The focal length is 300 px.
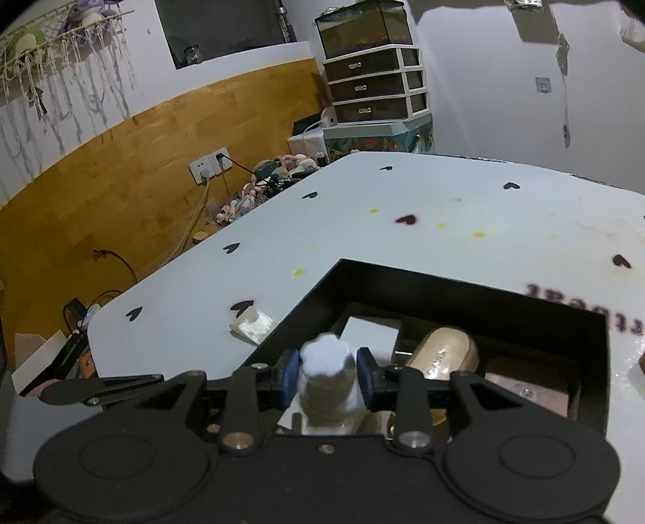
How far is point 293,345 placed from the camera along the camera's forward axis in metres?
0.199

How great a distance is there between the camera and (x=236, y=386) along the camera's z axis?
3.21 inches

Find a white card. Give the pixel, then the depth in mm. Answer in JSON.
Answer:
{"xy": [369, 334], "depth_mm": 211}

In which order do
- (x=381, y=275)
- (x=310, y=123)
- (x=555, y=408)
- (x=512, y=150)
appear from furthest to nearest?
(x=310, y=123)
(x=512, y=150)
(x=381, y=275)
(x=555, y=408)

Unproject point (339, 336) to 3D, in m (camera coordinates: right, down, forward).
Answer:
(0.008, 0.044, 0.227)

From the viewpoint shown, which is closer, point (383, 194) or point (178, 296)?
point (178, 296)

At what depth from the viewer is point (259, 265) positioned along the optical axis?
0.383m

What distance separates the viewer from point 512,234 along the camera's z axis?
0.987 ft

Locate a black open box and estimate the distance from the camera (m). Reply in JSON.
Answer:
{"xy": [318, 300], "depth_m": 0.210}

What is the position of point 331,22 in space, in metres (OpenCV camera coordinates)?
(0.008, -0.953, 0.812)

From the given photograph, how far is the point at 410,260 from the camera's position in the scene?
1.022 feet

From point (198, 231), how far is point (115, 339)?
80.6cm

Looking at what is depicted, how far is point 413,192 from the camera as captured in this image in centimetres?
43.9

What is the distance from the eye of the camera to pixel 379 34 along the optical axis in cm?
74.8

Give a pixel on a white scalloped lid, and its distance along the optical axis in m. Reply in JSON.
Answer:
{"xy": [324, 358], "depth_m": 0.144}

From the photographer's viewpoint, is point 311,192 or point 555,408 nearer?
point 555,408

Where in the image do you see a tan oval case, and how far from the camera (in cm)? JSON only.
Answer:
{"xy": [441, 355], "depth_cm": 16.7}

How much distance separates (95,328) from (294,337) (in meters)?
0.350

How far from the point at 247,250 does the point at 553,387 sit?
40.0 cm

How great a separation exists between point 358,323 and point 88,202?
3.242ft

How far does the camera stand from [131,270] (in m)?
0.895
